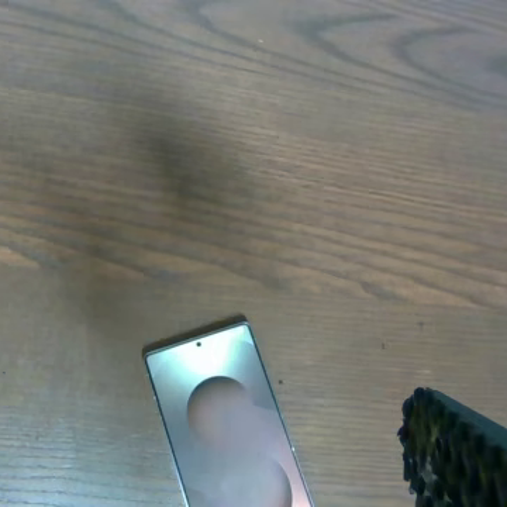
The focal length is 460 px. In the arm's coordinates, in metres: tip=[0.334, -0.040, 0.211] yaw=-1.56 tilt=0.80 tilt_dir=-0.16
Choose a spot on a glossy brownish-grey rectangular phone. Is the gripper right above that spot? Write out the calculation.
Glossy brownish-grey rectangular phone: at (231, 445)
Spot straight below the gripper: (132, 412)
Offset right in the image ~ 0.064 m
Offset up in the image ~ -0.021 m
Image right, in the arm's axes = (cos(yaw), sin(yaw)) = (cos(-1.56), sin(-1.56)) = (0.011, -1.000)
Image up, in the arm's axes = (-sin(yaw), cos(yaw)) = (1.000, 0.011)
Move = offset right * image right + offset up * image up = 0.064 * (0.011, -1.000) + (-0.021) * (1.000, 0.011) = (-0.020, -0.064) m
New position = tip + move = (0.334, -0.040) + (-0.020, -0.064) = (0.314, -0.104) m
Length of the move = sqrt((-0.020)**2 + (-0.064)**2) = 0.067 m
Lined up (within 0.02 m)? 0.067 >= 0.02, so no
